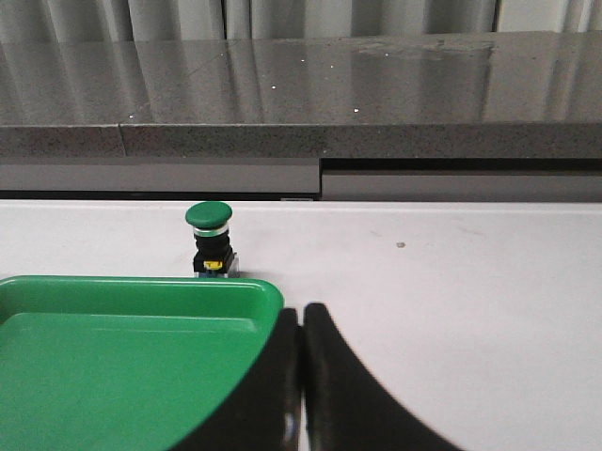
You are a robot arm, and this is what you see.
- distance from camera to the spot at 226,426 (meters): 0.067
- the spot at 159,413 z distance from camera (meters): 0.299
- the spot at 98,272 distance from viewpoint (meters): 0.445
